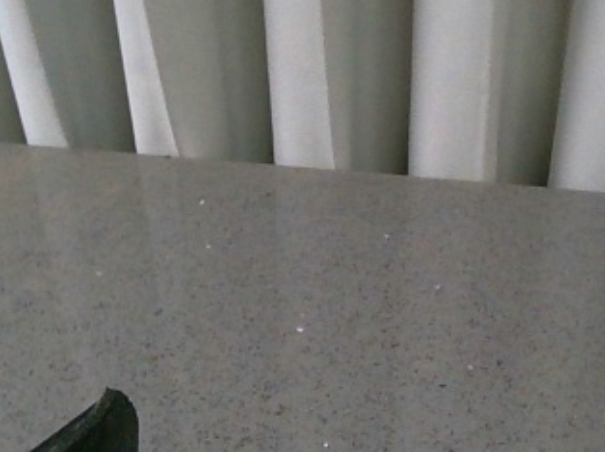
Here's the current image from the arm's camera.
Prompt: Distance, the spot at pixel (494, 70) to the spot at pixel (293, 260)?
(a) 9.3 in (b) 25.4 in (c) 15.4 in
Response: a

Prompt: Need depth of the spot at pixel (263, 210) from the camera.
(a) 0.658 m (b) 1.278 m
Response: a

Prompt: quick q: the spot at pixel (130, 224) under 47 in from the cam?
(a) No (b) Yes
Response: b

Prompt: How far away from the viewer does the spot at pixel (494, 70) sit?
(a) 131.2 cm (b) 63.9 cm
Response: b

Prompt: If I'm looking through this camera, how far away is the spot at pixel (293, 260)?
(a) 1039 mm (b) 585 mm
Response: b

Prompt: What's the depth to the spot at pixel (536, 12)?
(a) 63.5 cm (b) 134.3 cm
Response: a

